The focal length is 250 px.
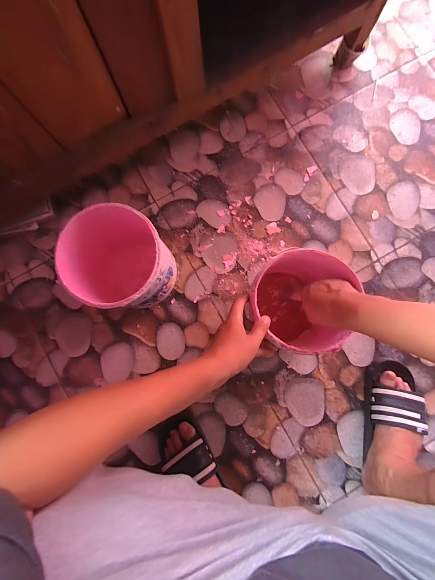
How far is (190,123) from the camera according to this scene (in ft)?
2.135

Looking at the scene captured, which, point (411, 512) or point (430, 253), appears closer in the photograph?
point (411, 512)

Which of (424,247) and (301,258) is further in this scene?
(424,247)

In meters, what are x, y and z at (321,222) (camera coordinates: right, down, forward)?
(0.256, -0.166, 0.622)

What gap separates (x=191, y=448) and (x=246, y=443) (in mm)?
129

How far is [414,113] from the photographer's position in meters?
0.653

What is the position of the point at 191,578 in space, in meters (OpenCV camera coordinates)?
(-0.025, 0.274, 0.240)

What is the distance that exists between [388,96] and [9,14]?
0.805 meters

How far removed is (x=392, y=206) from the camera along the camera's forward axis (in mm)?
628

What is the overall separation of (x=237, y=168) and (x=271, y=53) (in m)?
0.223

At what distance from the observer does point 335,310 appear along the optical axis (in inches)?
13.93

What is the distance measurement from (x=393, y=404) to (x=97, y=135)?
80.2cm

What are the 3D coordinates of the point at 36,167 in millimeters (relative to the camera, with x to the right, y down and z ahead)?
(-335, -228, 468)

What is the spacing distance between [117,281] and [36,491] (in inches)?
16.34

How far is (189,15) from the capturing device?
367 millimetres

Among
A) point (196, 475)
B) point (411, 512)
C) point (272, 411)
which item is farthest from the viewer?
point (272, 411)

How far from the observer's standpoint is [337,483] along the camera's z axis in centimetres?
56.1

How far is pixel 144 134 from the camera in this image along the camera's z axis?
53.0cm

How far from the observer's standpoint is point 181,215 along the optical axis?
0.626m

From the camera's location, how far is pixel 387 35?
2.232 feet

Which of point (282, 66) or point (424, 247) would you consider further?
point (424, 247)

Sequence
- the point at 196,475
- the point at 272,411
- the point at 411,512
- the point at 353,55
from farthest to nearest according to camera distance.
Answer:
1. the point at 353,55
2. the point at 272,411
3. the point at 196,475
4. the point at 411,512

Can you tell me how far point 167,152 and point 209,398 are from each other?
61.5 cm
